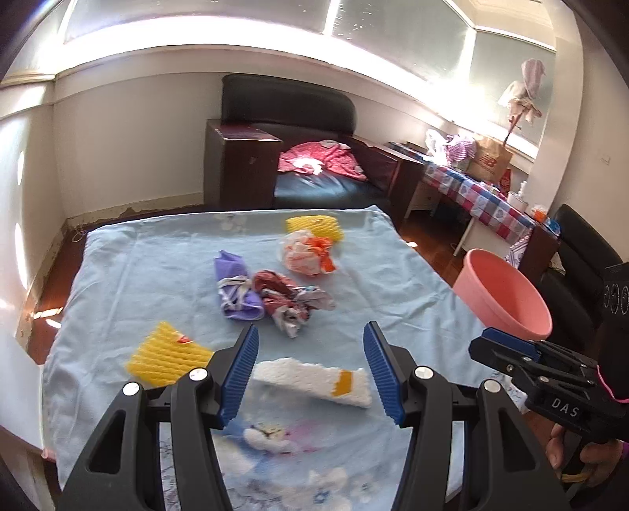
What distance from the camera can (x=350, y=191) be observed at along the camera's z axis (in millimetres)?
965

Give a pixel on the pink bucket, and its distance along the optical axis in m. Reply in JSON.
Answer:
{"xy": [507, 299], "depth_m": 0.398}

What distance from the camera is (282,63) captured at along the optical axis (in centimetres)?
96.9

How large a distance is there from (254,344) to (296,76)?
1.471 meters

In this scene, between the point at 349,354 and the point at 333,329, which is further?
the point at 333,329

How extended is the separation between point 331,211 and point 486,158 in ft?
5.698

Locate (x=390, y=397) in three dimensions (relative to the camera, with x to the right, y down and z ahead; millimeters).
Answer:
(28, 46, 74)

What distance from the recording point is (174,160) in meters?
1.099

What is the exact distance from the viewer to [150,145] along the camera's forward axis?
3.152 ft

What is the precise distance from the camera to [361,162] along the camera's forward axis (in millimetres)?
1152

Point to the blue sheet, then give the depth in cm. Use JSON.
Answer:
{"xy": [157, 267], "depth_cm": 25.7}

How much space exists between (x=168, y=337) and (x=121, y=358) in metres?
0.058

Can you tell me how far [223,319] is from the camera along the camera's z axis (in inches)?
8.90

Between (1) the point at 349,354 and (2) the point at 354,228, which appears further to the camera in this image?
(2) the point at 354,228

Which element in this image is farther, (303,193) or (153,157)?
(153,157)

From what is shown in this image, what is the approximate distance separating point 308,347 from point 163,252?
0.224m

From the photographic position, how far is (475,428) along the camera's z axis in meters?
0.053

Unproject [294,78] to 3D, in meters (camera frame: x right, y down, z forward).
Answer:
(-0.103, -1.070, 1.068)

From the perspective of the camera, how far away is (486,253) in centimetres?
39.8
